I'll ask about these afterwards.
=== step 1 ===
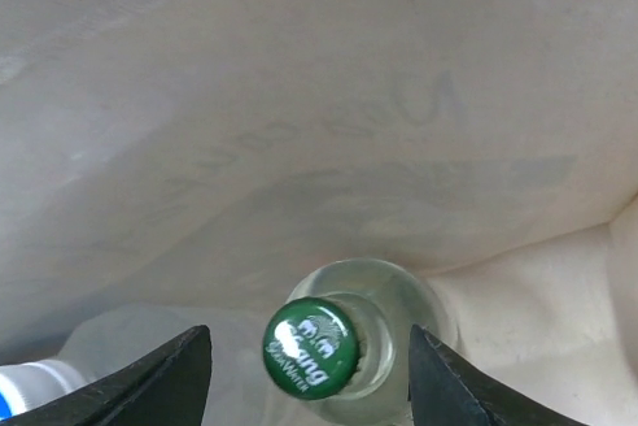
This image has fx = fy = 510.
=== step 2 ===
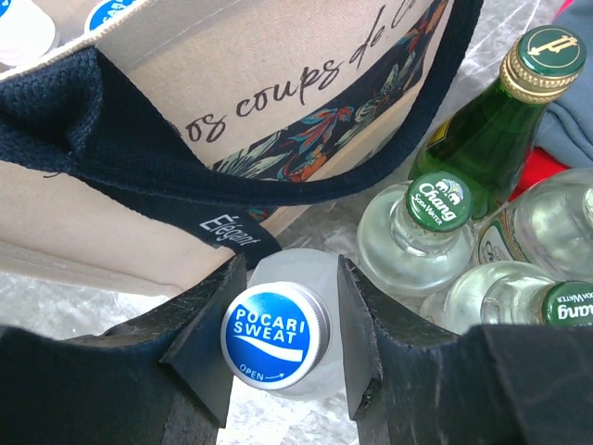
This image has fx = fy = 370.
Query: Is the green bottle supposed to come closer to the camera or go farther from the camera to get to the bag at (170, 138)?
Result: closer
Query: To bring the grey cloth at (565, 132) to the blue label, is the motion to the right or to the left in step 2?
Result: left
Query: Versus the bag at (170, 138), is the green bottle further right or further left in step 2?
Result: right
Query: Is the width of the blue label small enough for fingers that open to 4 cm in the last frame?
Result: Yes
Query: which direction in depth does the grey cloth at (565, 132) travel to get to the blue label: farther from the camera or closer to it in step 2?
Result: closer
